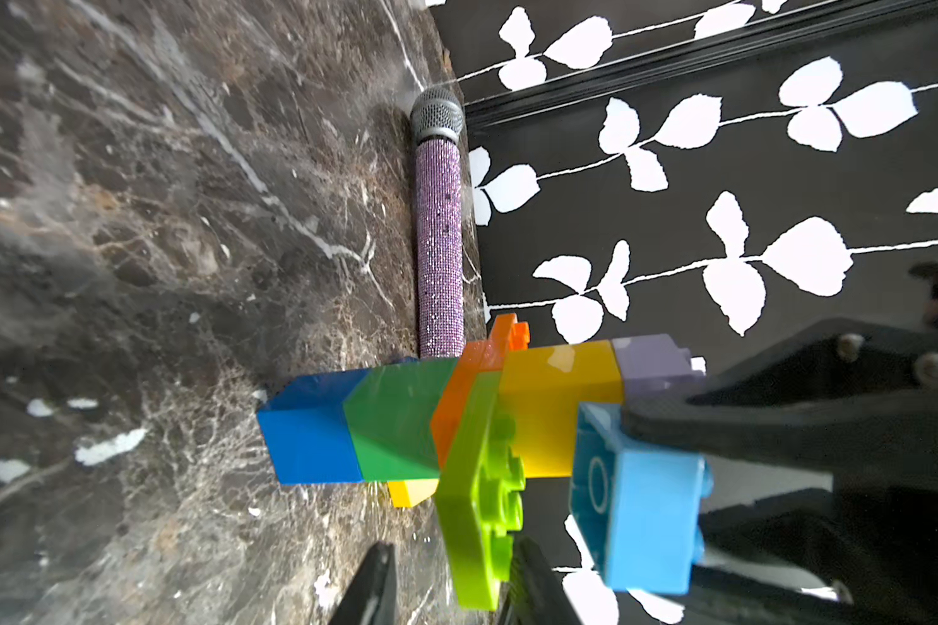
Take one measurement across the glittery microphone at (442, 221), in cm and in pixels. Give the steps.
Actual size ~ 4.1 cm
Endpoints: (414, 223), (462, 221)
Size in the image = sqrt((462 - 414)**2 + (223 - 221)**2) = 48 px
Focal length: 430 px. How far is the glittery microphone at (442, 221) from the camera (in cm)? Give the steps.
Distance from the camera = focal length * actual size / size in the image = 430 * 4.1 / 48 = 36.7 cm
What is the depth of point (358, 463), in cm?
16.1
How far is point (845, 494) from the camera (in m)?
0.127
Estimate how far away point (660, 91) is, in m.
0.703
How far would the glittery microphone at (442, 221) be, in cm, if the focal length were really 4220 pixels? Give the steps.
Distance from the camera = focal length * actual size / size in the image = 4220 * 4.1 / 48 = 360.5 cm
